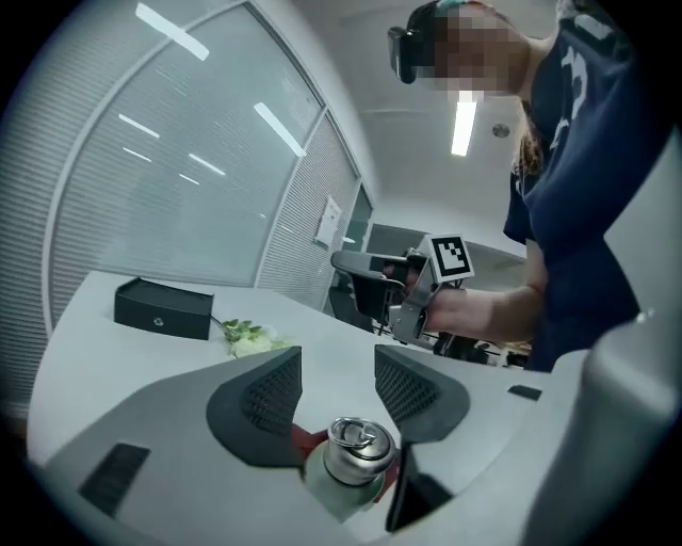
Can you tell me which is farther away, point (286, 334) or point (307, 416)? point (286, 334)
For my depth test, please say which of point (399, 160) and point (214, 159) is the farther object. point (399, 160)
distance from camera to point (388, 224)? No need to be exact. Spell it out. nine feet
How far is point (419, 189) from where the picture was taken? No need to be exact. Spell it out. nine feet
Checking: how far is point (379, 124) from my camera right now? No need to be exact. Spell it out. six feet
